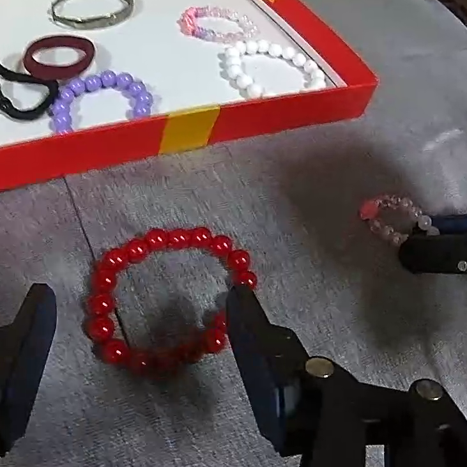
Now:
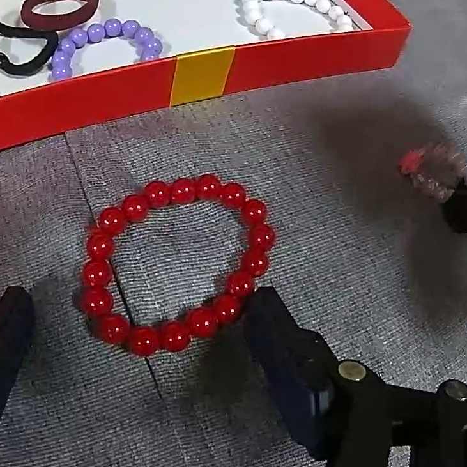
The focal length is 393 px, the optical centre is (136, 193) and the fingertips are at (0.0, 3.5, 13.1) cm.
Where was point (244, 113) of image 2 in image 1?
[225, 162]
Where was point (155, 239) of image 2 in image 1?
[152, 278]
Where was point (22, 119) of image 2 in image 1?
[27, 164]
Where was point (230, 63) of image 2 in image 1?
[215, 119]
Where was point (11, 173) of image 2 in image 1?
[16, 211]
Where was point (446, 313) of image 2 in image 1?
[401, 337]
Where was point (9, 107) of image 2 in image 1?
[16, 153]
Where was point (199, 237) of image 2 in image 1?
[190, 279]
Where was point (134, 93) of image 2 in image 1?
[128, 145]
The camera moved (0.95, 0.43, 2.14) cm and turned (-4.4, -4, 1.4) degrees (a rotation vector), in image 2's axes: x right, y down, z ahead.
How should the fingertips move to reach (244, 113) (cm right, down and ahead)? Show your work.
Match in image 1: (225, 162)
Lens distortion: too large to triangulate
Depth ≈ 16.6 cm
Right of the camera ≈ 4.8 cm
Down from the camera ≈ -3.5 cm
From the fingertips = (right, down, depth) − fingertips = (4.8, -3.5, 16.6) − (0.0, 3.5, 13.1) = (4.8, -7.0, 3.5) cm
Would the fingertips close on that exact spot? no
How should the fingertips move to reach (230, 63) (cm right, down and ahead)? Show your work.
Match in image 1: (215, 119)
Lens distortion: too large to triangulate
Depth ≈ 15.4 cm
Right of the camera ≈ 3.9 cm
Down from the camera ≈ -5.4 cm
From the fingertips = (right, down, depth) − fingertips = (3.9, -5.4, 15.4) − (0.0, 3.5, 13.1) = (3.9, -8.9, 2.3) cm
Would the fingertips close on that exact spot? no
